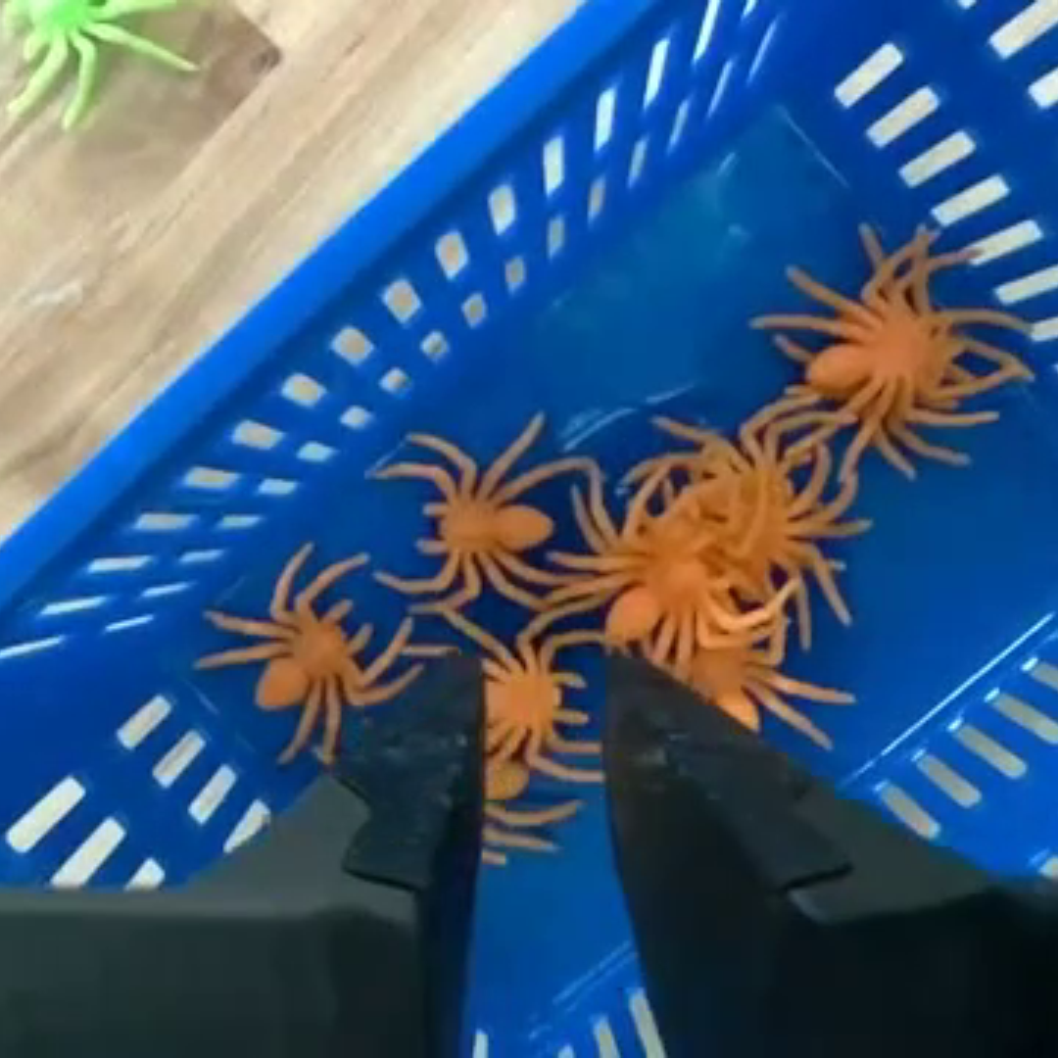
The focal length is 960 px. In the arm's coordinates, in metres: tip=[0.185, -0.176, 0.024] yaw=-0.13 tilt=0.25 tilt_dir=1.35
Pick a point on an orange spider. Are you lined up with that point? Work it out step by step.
Orange spider: at (774, 518)
Going straight down, the gripper lands at: (530, 646)
Gap right in the image: about 0.034 m
Gap up in the image: about 0.019 m
Image right, in the arm's axes = (cos(yaw), sin(yaw)) = (cos(-0.13), sin(-0.13)) = (0.992, -0.130)
Image up, in the arm's axes = (-sin(yaw), cos(yaw)) = (0.130, 0.992)
Move = gap right * image right + gap up * image up = 0.034 * (0.992, -0.130) + 0.019 * (0.130, 0.992) = (0.036, 0.014) m
New position = tip + move = (0.185, -0.176) + (0.036, 0.014) = (0.221, -0.162) m
Length of the move = sqrt(0.036^2 + 0.014^2) = 0.039 m
Lined up (within 0.02 m)? 0.039 >= 0.02, so no
